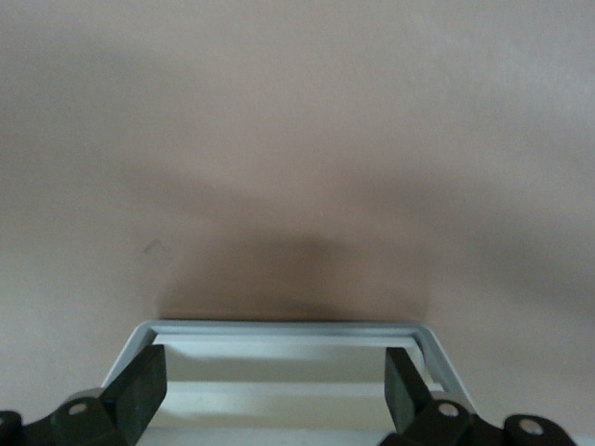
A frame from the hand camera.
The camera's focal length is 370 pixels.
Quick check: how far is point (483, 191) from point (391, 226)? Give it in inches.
~3.2 inches

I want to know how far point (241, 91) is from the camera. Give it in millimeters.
~286 millimeters

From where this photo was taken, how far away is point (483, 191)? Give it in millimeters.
~315 millimeters

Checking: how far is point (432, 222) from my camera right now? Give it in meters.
~0.326 meters

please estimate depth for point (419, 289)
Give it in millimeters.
~353 millimeters

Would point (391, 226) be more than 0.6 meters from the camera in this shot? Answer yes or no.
no

